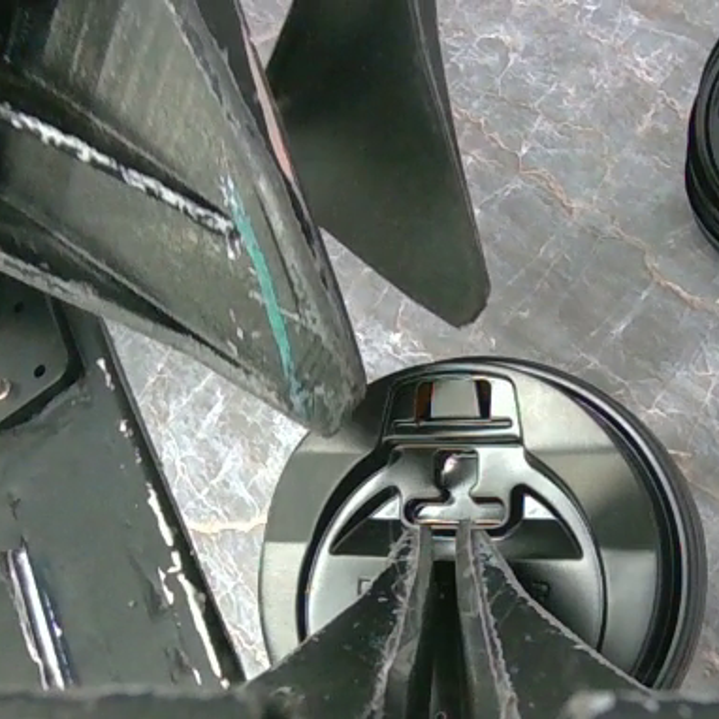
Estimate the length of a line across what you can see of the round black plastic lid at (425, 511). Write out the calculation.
True size ~ 8.4 cm
Edges: (273, 500), (701, 532)
Size in the image = sqrt((701 - 273)**2 + (532 - 500)**2) = 429 px
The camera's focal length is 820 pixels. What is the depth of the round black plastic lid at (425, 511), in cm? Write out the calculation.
Distance = focal length * true size / size in the image = 820 * 8.4 / 429 = 16.1 cm
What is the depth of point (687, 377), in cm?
27.4
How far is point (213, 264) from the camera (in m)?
0.130
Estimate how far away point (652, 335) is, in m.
0.283
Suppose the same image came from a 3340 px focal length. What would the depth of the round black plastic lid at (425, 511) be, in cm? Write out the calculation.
Distance = focal length * true size / size in the image = 3340 * 8.4 / 429 = 65.4 cm
